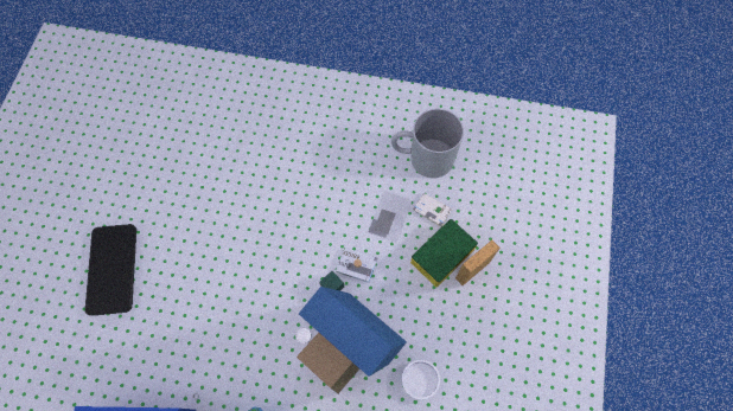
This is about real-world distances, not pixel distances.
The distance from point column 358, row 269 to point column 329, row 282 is 5.9 cm.
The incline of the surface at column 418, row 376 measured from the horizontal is 0°.
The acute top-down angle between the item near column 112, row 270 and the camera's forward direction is 3°.
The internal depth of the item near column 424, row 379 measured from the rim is 1.2 cm.
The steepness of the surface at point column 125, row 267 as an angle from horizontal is 0°.
